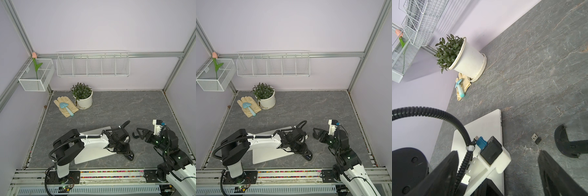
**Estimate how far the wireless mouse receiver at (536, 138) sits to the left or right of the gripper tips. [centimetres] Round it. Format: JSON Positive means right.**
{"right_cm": 9}

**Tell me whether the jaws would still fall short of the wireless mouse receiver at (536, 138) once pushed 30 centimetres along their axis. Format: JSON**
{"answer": false}

